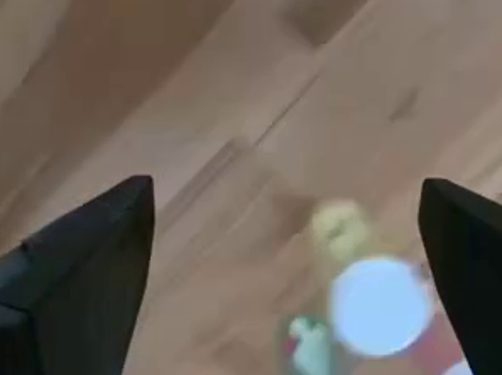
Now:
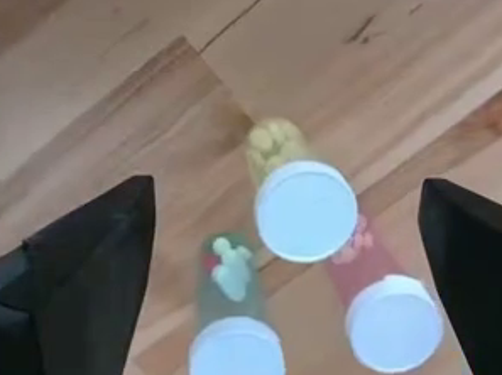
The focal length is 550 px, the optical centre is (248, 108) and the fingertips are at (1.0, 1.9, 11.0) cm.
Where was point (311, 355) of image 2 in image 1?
out of view
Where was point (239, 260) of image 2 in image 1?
[316, 341]
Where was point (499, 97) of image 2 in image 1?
out of view
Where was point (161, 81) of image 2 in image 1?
[221, 180]
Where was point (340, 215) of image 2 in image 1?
[408, 288]
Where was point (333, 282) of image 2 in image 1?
[412, 361]
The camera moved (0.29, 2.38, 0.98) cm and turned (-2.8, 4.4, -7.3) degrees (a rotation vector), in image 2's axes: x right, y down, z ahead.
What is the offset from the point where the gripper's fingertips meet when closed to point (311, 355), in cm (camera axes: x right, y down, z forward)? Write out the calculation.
Same point in image 1: out of view, so can't triangulate
Depth: about 23.1 cm
Right of the camera = (x - centre x) * depth / focal length = (311 - 248) * 23.1 / 550 = 2.6 cm
Down from the camera = (y - centre y) * depth / focal length = (355 - 108) * 23.1 / 550 = 10.4 cm
Offset = (right, down, depth) - fingertips = (2.6, 10.4, 23.1) - (1.0, 1.9, 11.0) = (1.6, 8.5, 12.1) cm
If I closed now, would that point be between the fingertips? no
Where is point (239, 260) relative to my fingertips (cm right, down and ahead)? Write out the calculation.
Same point in image 1: (316, 341)
Lens distortion: small
With the camera's turn undone = (316, 341) rotated by (2.8, -4.4, 7.3) degrees = (245, 313)
Parallax in y = 313 - 260 = 53 px
Pixels from centre = 313 - 108 = 205 px
Depth = (focal length * move down - pixels from centre * move ahead) / parallax = (550 * 2.38 - 205 * 0.98) / 53 = (1309 - 200.9) / 53 = 1108.1 / 53 = 20.9 cm
Right of the camera = (x - centre x) * depth / focal length = (239 - 248) * 20.9 / 550 = -0.3 cm
Down from the camera = (y - centre y) * depth / focal length = (260 - 108) * 20.9 / 550 = 5.8 cm
Offset = (right, down, depth) - fingertips = (-0.3, 5.8, 20.9) - (1.0, 1.9, 11.0) = (-1.3, 3.9, 9.9) cm
If I closed now, would that point be between the fingertips? no
